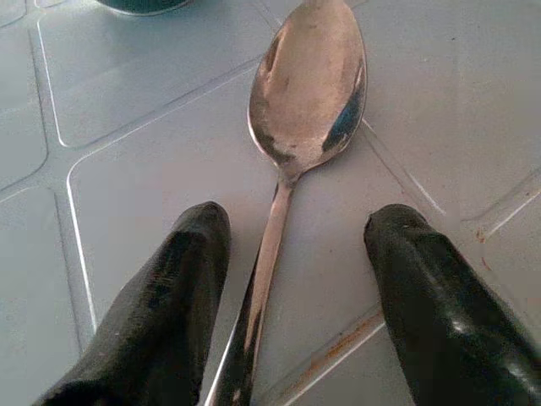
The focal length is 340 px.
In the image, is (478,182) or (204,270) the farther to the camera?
(478,182)

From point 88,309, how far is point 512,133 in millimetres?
149

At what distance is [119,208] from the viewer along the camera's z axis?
116 millimetres

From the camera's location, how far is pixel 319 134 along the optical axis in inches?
4.57

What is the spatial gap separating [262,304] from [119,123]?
92mm

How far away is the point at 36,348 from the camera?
97mm

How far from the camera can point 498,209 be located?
0.343 feet

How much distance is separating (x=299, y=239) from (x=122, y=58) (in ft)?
0.38

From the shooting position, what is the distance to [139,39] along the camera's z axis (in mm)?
156

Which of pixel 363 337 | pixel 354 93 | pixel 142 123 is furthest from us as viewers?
pixel 142 123

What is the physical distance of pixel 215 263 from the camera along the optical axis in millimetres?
86

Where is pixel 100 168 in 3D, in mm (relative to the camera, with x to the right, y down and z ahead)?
(-62, -11, 125)

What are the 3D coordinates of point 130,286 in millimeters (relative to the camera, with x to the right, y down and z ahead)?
(-27, 17, 66)

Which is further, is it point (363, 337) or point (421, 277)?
point (363, 337)

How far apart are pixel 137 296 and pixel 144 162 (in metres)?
0.07

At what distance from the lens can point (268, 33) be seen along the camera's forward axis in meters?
0.15

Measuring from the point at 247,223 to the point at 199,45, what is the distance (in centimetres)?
8.9

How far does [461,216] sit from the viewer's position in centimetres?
10.4

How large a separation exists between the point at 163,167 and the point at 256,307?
0.06 m

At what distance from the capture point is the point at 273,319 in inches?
3.71

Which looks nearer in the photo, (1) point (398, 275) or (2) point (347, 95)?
(1) point (398, 275)

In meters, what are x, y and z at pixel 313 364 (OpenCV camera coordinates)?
(0.012, 0.044, 0.088)

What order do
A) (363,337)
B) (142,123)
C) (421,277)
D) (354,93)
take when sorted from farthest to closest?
(142,123), (354,93), (363,337), (421,277)
